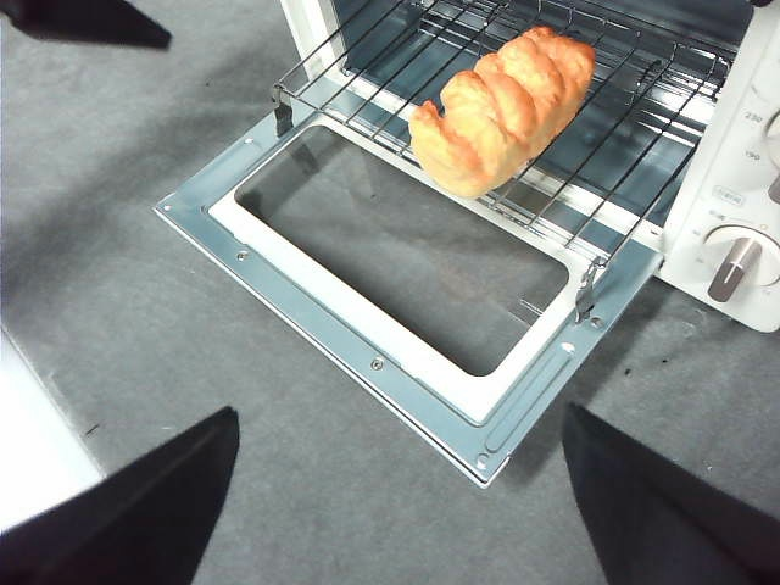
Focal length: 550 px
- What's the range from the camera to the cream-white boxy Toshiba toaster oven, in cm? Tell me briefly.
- Depth: 36.1 centimeters.
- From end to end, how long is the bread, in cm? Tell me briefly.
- It's about 10.0 centimeters long.
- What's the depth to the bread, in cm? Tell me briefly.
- Somewhere near 27.0 centimeters.
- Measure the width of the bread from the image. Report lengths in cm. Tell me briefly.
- Just about 5.4 centimeters.
